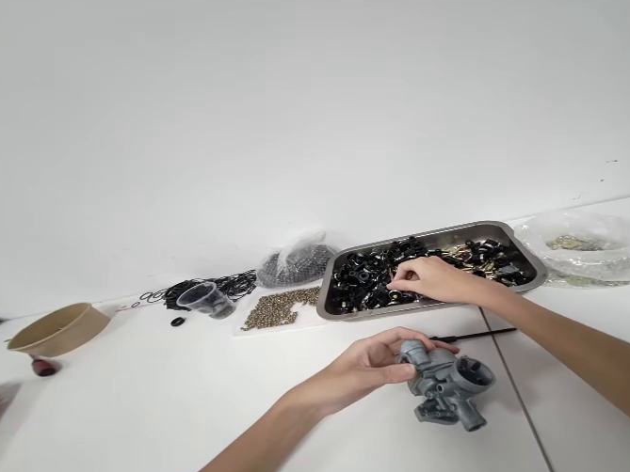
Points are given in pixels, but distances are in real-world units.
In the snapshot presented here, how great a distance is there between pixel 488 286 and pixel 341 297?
224 mm

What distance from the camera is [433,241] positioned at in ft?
1.684

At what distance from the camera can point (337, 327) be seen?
16.71 inches

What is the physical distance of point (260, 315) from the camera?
1.709ft

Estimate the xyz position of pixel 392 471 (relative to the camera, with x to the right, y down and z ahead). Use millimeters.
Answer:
(64, 274, 219)

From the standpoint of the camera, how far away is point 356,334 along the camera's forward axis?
1.323 feet

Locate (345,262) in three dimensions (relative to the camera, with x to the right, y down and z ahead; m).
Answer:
(0.055, 0.061, 0.515)

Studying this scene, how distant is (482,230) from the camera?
18.10 inches

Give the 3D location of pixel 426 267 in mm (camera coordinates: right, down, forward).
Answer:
(133, 48, 331)

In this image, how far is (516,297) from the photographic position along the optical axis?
25.9cm

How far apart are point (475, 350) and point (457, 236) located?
0.945ft

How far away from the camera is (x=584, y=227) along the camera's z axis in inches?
13.76

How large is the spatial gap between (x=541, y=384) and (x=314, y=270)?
0.391m

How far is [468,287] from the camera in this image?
28.6 cm

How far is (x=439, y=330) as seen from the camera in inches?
12.70
